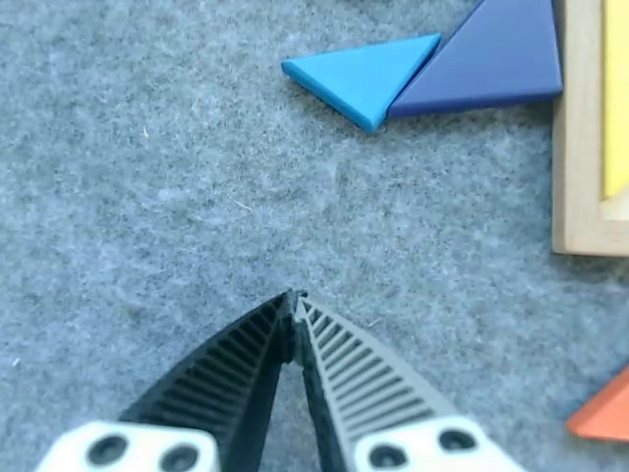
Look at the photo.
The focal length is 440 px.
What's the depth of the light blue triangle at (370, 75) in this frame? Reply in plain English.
The light blue triangle at (370, 75) sits 12.6 cm from the camera.

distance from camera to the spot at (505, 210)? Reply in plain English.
Relative to the camera, the spot at (505, 210) sits at a depth of 12.7 cm.

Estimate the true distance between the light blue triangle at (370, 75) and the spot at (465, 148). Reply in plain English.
The distance of the light blue triangle at (370, 75) from the spot at (465, 148) is about 3.5 cm.

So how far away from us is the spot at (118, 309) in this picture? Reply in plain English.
The distance between the lens and the spot at (118, 309) is 14.0 cm.

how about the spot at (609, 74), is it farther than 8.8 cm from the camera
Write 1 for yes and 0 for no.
1

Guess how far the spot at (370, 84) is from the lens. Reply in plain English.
The z-distance from the camera to the spot at (370, 84) is 12.6 cm.

